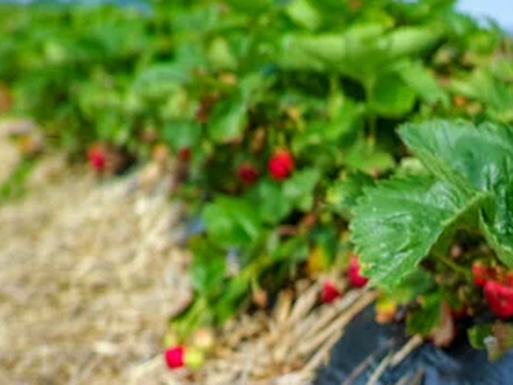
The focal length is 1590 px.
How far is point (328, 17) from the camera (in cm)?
129.1
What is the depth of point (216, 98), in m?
1.38
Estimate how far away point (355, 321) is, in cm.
126.6
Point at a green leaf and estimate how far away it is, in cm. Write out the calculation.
Location: (407, 223)
Edges: (361, 258), (469, 186)
Size in pixels = √((469 - 361)² + (258 - 186)²) = 130 px
Real size ≈ 7.6 cm
Depth = focal length × real size / size in pixels = 1590 × 7.6 / 130 = 93.0 cm
